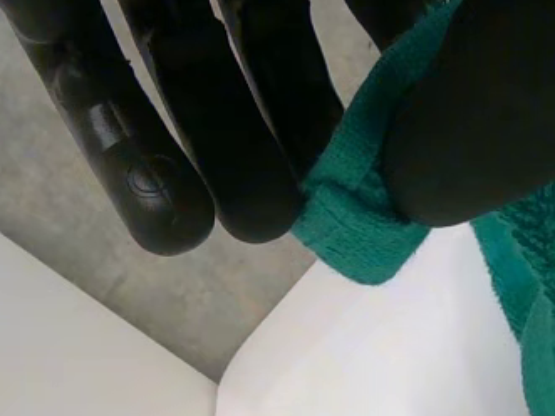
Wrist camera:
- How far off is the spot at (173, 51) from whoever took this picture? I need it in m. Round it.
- Approx. 0.13 metres.
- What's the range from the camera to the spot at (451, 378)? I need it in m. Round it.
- Approx. 0.32 metres.
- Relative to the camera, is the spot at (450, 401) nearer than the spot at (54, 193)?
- Yes.
